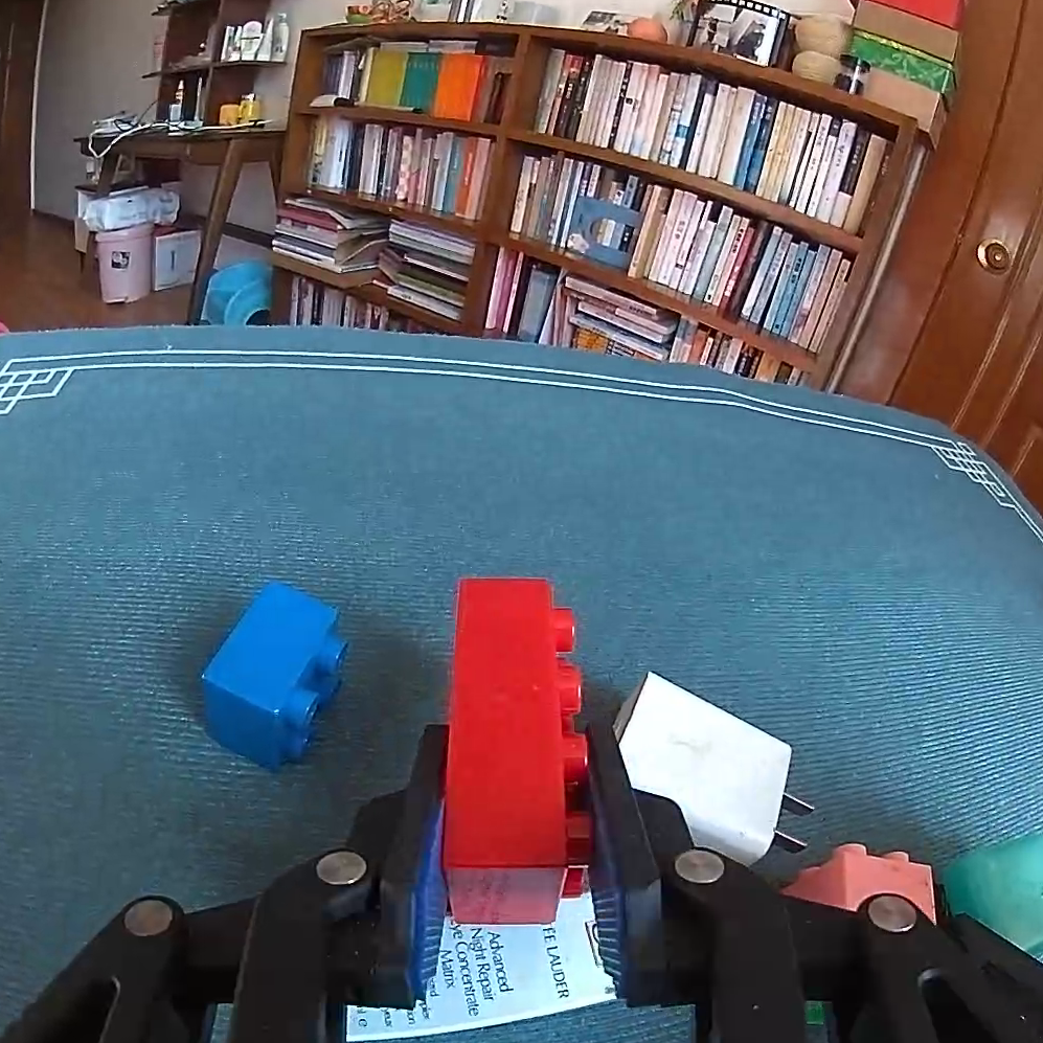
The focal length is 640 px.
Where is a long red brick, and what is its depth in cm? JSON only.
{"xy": [507, 720], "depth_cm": 10.7}
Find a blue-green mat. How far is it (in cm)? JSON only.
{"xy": [105, 511], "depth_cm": 19.7}
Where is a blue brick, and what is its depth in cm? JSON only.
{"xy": [274, 675], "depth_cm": 12.8}
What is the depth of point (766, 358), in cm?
113.6
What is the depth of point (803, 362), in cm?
106.9
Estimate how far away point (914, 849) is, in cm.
16.6
